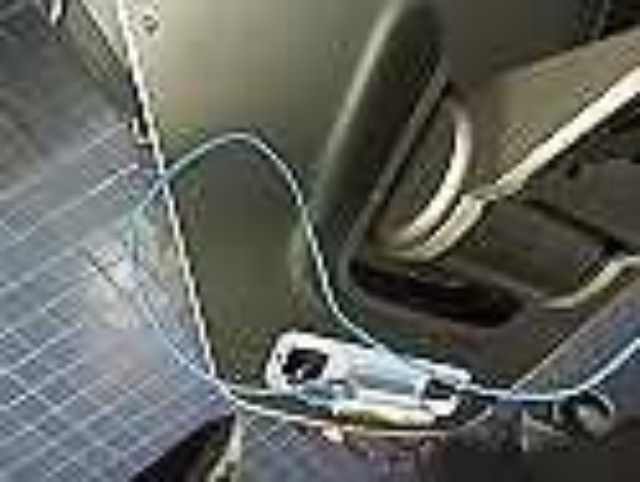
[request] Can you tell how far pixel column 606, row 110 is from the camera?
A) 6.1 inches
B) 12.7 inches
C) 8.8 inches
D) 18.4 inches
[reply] C
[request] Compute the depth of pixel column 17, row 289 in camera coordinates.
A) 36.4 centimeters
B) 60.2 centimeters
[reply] B
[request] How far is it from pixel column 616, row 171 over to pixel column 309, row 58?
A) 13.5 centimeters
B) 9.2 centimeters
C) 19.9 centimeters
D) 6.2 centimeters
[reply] C
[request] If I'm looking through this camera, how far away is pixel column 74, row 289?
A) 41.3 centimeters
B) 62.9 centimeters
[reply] B
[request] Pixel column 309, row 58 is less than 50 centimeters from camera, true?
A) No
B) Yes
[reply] B
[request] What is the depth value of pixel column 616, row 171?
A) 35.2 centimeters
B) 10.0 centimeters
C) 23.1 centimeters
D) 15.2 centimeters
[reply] C
